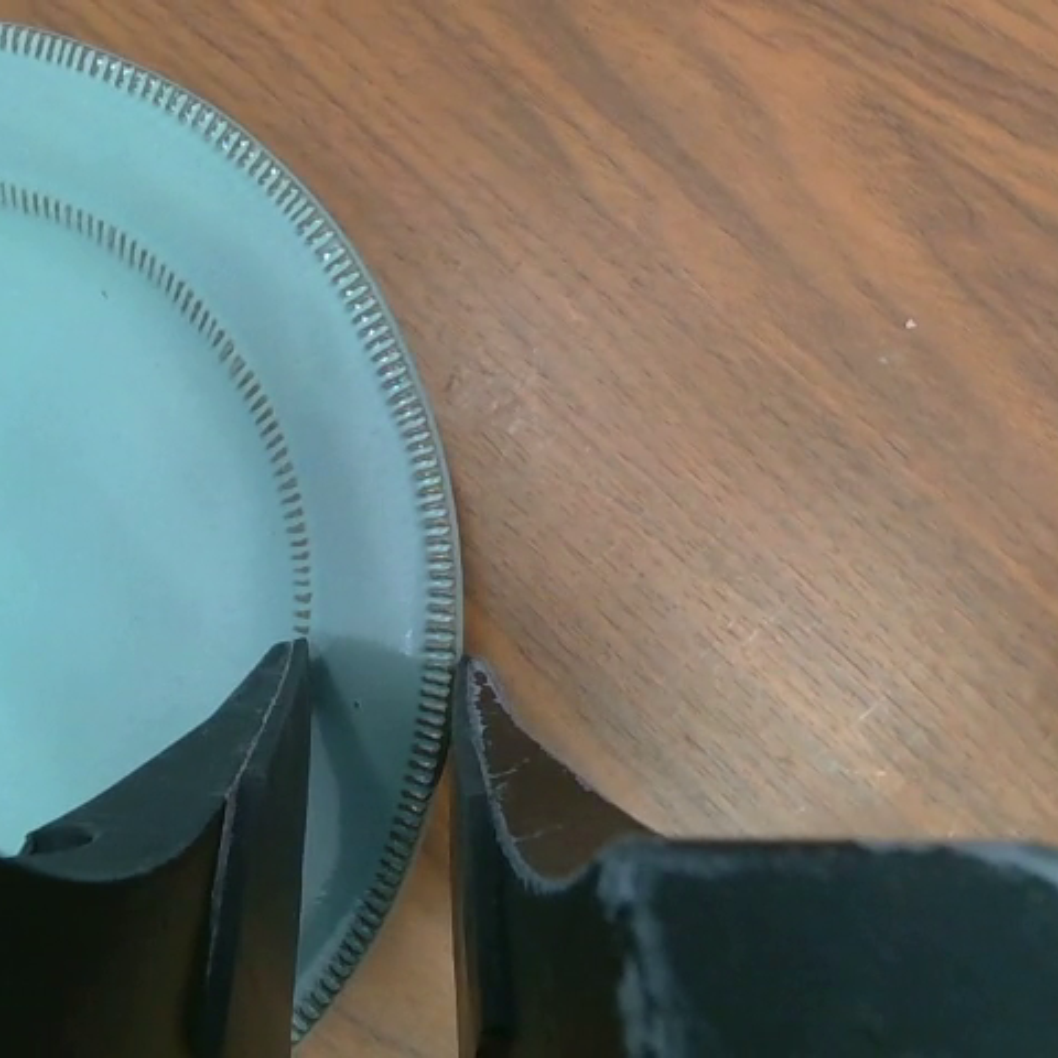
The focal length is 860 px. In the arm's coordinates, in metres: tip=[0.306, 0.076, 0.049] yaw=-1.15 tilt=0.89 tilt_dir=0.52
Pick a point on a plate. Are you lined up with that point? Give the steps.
Plate: at (71, 417)
Spot straight below the gripper: (383, 677)
Offset right in the picture ~ -0.064 m
Offset up in the picture ~ 0.048 m
Picture right, in the arm's axes = (cos(yaw), sin(yaw)) = (cos(-1.15), sin(-1.15)) = (0.408, -0.913)
Picture up, in the arm's axes = (-sin(yaw), cos(yaw)) = (0.913, 0.408)
Move = offset right * picture right + offset up * picture up = -0.064 * (0.408, -0.913) + 0.048 * (0.913, 0.408) = (0.018, 0.078) m
Goal = tip + move = (0.306, 0.076) + (0.018, 0.078) = (0.324, 0.154) m
Distance to move = sqrt(0.018**2 + 0.078**2) = 0.080 m
Lined up (within 0.02 m)? 0.080 >= 0.02, so no
